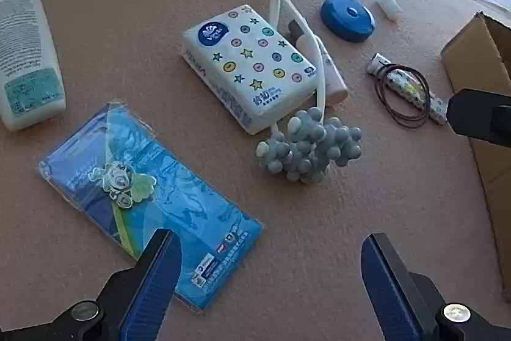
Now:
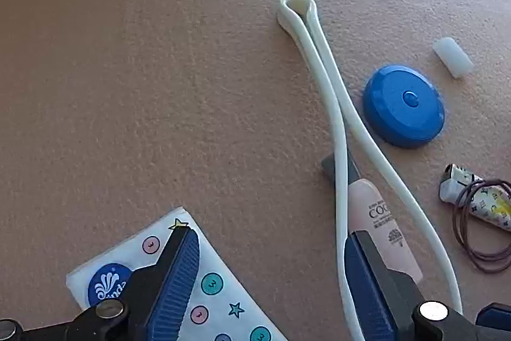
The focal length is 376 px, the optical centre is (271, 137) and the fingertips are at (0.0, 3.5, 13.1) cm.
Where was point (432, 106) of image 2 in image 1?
[366, 19]
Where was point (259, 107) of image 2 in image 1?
out of view
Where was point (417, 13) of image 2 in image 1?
out of view
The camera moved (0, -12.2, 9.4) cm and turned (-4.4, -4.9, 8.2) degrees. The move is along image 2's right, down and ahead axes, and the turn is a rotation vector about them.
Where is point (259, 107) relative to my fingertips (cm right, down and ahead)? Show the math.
Match in image 1: out of view, so can't triangulate
Estimated depth ≈ 19.2 cm
Right of the camera = (x - centre x) * depth / focal length = (259 - 271) * 19.2 / 376 = -0.6 cm
Down from the camera = (y - centre y) * depth / focal length = (107 - 137) * 19.2 / 376 = -1.5 cm
From the fingertips = (right, down, depth) - fingertips = (-0.6, -1.5, 19.2) - (0.0, 3.5, 13.1) = (-0.6, -5.0, 6.1) cm
Would closing now pinch that exact spot? no
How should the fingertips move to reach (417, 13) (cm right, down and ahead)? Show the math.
Match in image 1: out of view, so can't triangulate
Estimated depth ≈ 26.3 cm
Right of the camera ≈ 11.3 cm
Down from the camera ≈ -9.5 cm
From the fingertips = (right, down, depth) - fingertips = (11.3, -9.5, 26.3) - (0.0, 3.5, 13.1) = (11.3, -13.0, 13.2) cm
Would closing now pinch that exact spot? no
